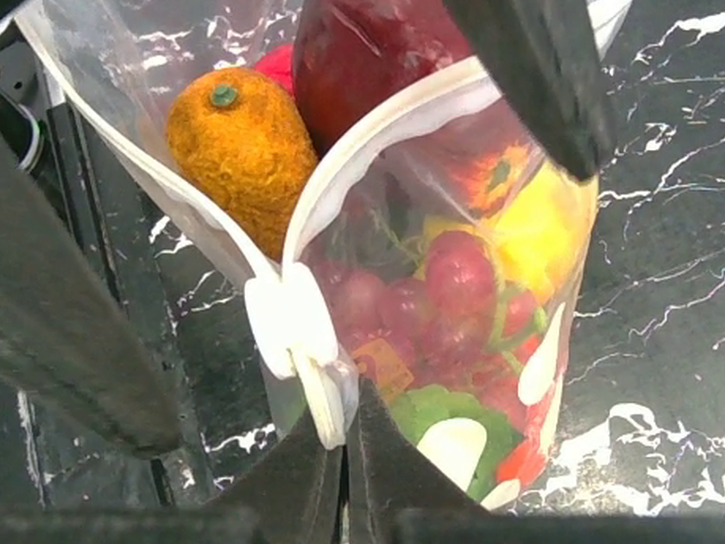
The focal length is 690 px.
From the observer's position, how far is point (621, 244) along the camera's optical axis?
35.7 cm

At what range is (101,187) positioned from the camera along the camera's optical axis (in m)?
0.430

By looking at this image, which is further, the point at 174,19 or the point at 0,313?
the point at 174,19

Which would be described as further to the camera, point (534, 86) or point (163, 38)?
point (163, 38)

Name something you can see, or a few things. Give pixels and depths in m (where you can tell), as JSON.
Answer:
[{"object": "white slider", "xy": [289, 324], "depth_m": 0.104}, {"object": "orange fruit", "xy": [237, 146], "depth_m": 0.189}, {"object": "white zipper strip", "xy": [379, 138]}, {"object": "dark red fruit", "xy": [371, 27], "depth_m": 0.188}]

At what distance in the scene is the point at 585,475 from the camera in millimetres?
319

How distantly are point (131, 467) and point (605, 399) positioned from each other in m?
0.248

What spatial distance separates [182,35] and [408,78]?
12.48 inches

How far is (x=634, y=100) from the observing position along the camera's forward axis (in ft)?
1.265

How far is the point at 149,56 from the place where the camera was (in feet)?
1.476

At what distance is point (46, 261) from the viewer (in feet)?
0.320

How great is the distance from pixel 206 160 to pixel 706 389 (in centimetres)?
26.1

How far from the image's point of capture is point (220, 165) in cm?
18.9

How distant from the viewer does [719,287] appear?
1.116ft

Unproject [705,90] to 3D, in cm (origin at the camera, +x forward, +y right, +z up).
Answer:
(38.0, 18.8, 9.9)

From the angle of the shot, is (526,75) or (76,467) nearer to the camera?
(526,75)

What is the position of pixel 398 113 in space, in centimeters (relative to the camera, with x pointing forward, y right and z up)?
(11.6, 0.6, 2.6)
